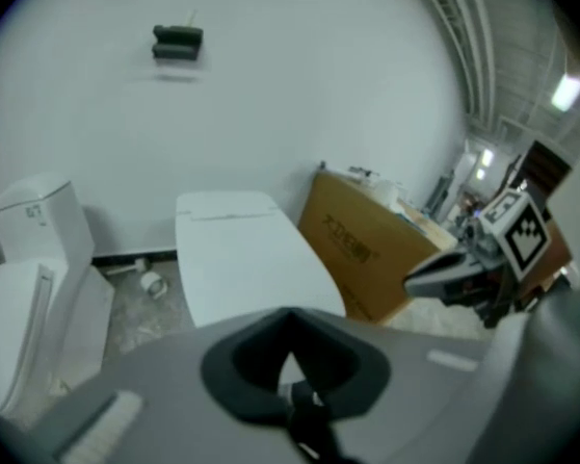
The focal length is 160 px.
Q1. How far is pixel (342, 202) from the white wall at (267, 89) (cm)?
A1. 63.5 centimetres.

Q2. Does the white wall at (267, 89) fall at a range of less than 130 centimetres from the camera? Reply YES or NO.
A2. YES.

Q3. Range to pixel (225, 146) (cm)?
A3. 61.4 centimetres.

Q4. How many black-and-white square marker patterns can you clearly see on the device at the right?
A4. One is clearly visible.

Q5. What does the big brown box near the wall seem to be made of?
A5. It seems to be made of cardboard.

Q6. Distance of pixel (342, 202) from the lens (cm)?
A6. 77.1 centimetres.

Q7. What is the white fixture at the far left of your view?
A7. It looks like a white toilet.

